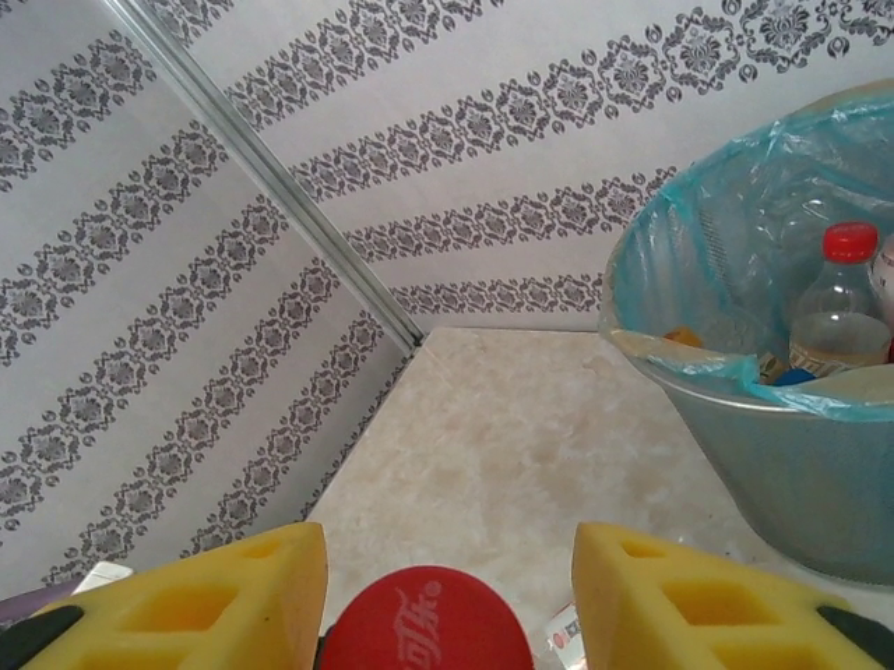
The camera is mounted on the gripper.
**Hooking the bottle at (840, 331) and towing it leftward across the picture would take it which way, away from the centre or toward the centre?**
toward the centre

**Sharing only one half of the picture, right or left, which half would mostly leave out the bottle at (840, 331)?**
left

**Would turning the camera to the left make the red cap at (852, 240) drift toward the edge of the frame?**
yes

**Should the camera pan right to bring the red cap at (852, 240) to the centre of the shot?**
yes

